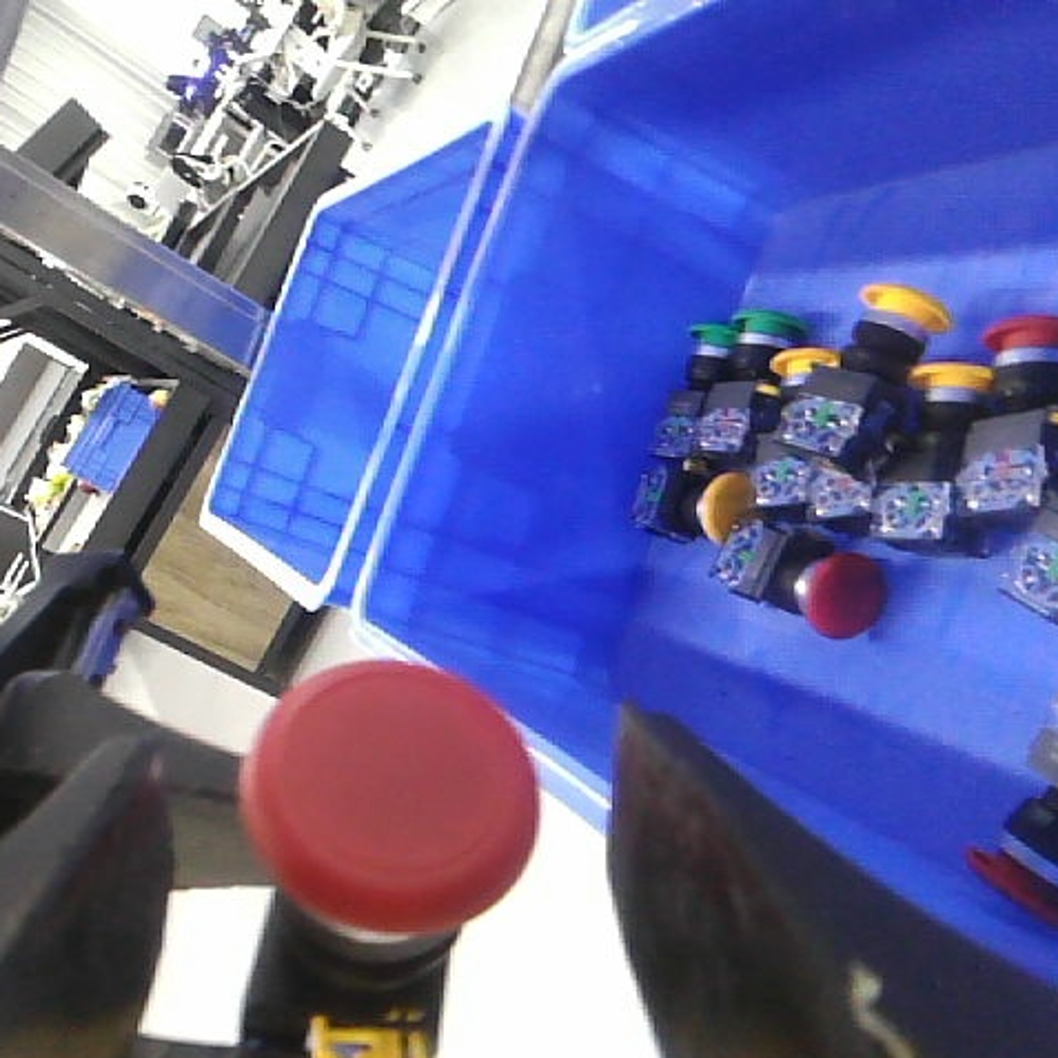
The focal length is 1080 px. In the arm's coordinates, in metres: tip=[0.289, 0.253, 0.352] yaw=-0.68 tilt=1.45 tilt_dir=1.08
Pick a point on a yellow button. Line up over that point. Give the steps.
Yellow button: pixel (903, 302)
Going straight down, the gripper lands at: (456, 834)
Offset right in the picture ≈ 0.047 m
Offset up in the picture ≈ 0.339 m
Picture right, in the arm's axes = (cos(yaw), sin(yaw)) = (cos(-0.68), sin(-0.68)) = (0.778, -0.629)
Picture up, in the arm's axes = (-sin(yaw), cos(yaw)) = (0.629, 0.778)
Move = offset right × picture right + offset up × picture up = 0.047 × (0.778, -0.629) + 0.339 × (0.629, 0.778) = (0.250, 0.234) m
Goal = tip + move = (0.289, 0.253) + (0.250, 0.234) = (0.539, 0.487) m
Length of the move = √(0.250² + 0.234²) = 0.342 m
Lined up to begin with (within 0.02 m)? 0.342 ≥ 0.02, so no
